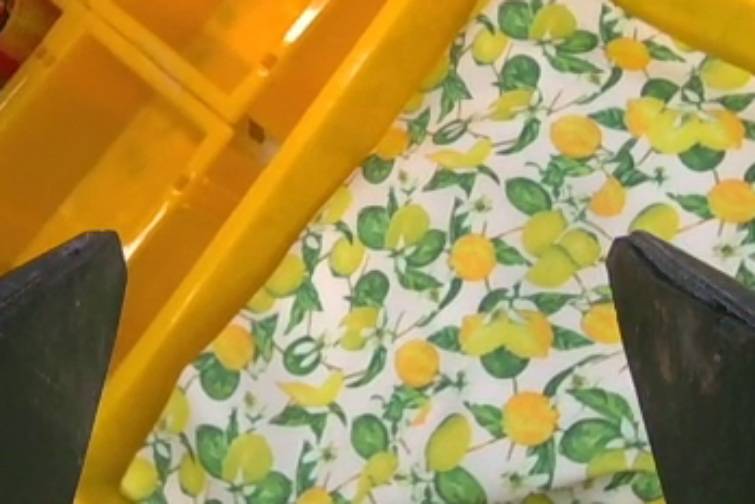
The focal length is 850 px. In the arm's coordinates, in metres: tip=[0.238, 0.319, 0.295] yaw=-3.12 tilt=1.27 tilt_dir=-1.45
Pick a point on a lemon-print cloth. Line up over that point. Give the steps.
Lemon-print cloth: pixel (526, 334)
Going straight down, the gripper lands at: (536, 386)
Error right in the image ≈ -0.004 m
Error up in the image ≈ 0.022 m
Image right, in the arm's axes = (cos(yaw), sin(yaw)) = (cos(-3.12), sin(-3.12)) = (-1.000, -0.022)
Image up, in the arm's axes = (-sin(yaw), cos(yaw)) = (0.022, -1.000)
Move = error right × image right + error up × image up = -0.004 × (-1.000, -0.022) + 0.022 × (0.022, -1.000) = (0.004, -0.022) m
New position = tip + move = (0.238, 0.319) + (0.004, -0.022) = (0.242, 0.297) m
Distance to move = √(0.004² + (-0.022)²) = 0.022 m
Lined up already (within 0.02 m)? 0.022 ≥ 0.02, so no
